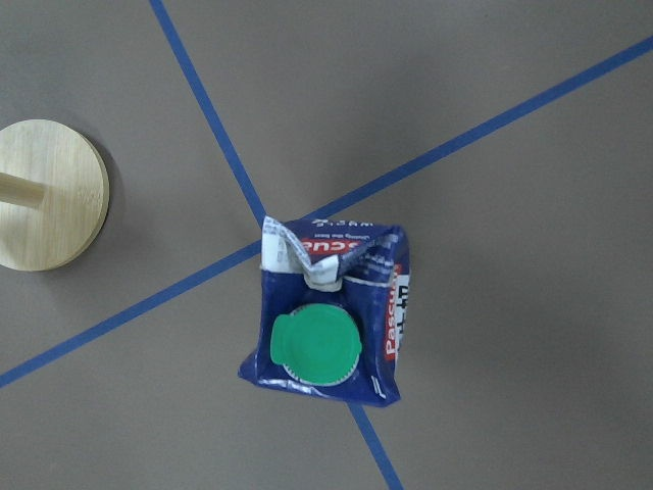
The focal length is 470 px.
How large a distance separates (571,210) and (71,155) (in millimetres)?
405

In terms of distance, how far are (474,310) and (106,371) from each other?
30.4 cm

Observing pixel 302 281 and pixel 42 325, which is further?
pixel 42 325

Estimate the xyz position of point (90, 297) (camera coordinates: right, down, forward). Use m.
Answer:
(-0.199, 0.042, 0.398)

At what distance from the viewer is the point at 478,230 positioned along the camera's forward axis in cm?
37.4

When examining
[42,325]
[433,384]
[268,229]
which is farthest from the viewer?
[42,325]

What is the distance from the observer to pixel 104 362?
39.4cm

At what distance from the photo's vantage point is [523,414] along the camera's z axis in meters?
0.364

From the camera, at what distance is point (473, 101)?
379mm

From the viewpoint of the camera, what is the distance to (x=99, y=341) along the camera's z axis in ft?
1.298

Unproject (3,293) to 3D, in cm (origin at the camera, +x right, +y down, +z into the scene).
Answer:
(-27.7, 3.9, 40.5)

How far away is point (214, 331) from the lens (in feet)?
1.273

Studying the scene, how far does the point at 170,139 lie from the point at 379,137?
6.85 inches

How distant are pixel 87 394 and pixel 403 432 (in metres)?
0.261

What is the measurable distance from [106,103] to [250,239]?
0.566 ft

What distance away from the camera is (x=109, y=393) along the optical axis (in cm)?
39.3

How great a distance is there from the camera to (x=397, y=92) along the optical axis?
1.263 feet

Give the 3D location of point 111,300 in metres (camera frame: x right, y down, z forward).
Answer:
(-0.180, 0.044, 0.396)

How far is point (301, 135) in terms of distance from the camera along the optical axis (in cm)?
39.0

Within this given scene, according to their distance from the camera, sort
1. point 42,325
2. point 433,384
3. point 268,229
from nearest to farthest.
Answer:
point 268,229 < point 433,384 < point 42,325

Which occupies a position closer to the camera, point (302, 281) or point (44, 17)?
point (302, 281)

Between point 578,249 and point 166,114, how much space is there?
350mm

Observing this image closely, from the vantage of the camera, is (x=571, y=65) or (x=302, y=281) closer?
(x=302, y=281)
